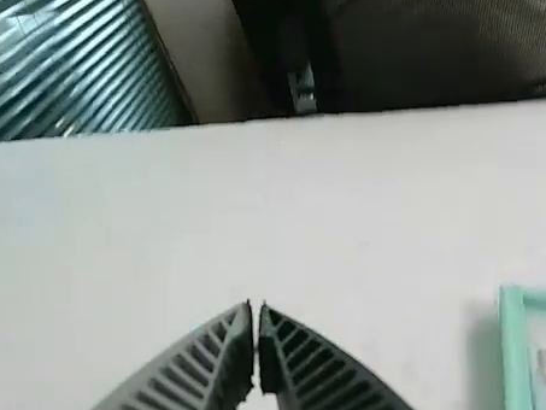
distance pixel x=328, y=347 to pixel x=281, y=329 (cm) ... 1.5
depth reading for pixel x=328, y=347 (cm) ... 11.4
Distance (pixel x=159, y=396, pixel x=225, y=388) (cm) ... 1.6
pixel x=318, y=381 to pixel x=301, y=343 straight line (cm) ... 1.4
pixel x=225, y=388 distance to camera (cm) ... 11.3
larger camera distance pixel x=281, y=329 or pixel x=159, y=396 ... pixel x=281, y=329
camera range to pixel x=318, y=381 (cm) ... 10.9
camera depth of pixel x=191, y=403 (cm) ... 10.1
